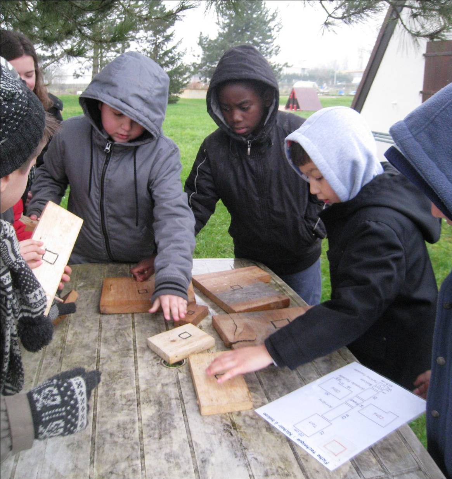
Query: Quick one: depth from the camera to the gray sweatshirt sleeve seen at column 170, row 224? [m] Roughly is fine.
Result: 1.8 m.
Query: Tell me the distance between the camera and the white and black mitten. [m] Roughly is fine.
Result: 1.2 m.
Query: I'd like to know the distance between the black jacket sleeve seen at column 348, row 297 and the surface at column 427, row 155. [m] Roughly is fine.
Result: 0.3 m.
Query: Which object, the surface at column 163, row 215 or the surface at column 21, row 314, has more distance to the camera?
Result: The surface at column 163, row 215.
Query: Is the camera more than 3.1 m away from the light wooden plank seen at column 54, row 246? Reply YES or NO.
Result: NO.
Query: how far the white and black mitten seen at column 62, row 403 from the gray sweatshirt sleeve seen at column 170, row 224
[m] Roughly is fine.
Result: 0.7 m.
